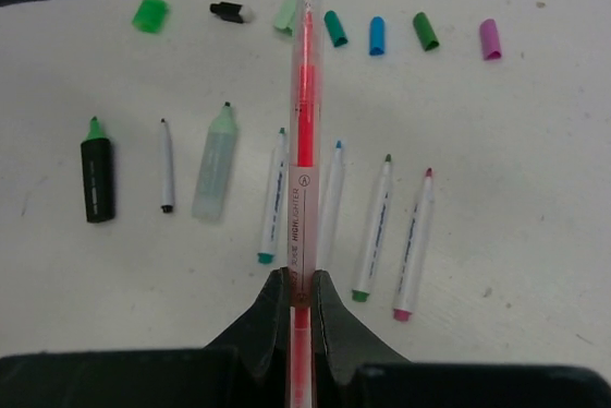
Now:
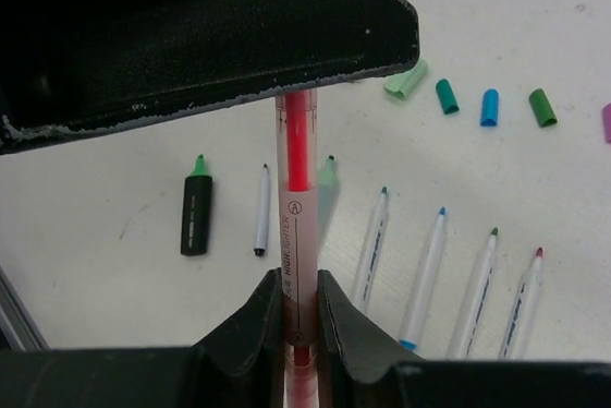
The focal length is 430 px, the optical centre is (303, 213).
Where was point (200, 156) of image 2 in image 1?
[94, 118]
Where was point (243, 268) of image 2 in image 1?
[154, 228]
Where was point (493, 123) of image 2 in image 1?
[381, 51]
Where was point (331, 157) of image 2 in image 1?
[227, 104]
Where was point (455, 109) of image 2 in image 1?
[344, 41]
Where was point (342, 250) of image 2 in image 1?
[247, 195]
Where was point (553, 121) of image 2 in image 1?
[436, 44]
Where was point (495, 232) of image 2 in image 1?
[388, 159]
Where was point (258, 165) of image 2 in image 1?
[155, 120]
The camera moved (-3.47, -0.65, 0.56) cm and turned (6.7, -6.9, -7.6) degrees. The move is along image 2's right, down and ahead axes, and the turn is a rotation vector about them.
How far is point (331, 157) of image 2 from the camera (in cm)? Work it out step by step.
In image 1: (227, 104)
Lens distortion: small
With the camera's turn undone = (227, 104) rotated by (-6.7, 6.9, 7.6) degrees = (292, 152)
Parallax in x = 292 − 331 = -39 px
Pixels from centre = 292 − 303 = -11 px
Depth = (focal length × move right − pixels from centre × move ahead) ÷ parallax = (430 × (-3.47) − (-11) × 0.56) ÷ (-39) = (-1492.1 − (-6.16)) ÷ (-39) = -1485.94 ÷ (-39) = 38.1 cm
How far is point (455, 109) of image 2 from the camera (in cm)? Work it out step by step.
In image 1: (344, 41)
Lens distortion: small
With the camera's turn undone = (344, 41) rotated by (-6.7, 6.9, 7.6) degrees = (413, 104)
Parallax in x = 413 − 455 = -42 px
Pixels from centre = 413 − 303 = 110 px
Depth = (focal length × move right − pixels from centre × move ahead) ÷ parallax = (430 × (-3.47) − 110 × 0.56) ÷ (-42) = (-1492.1 − 61.6) ÷ (-42) = -1553.7 ÷ (-42) = 37.0 cm
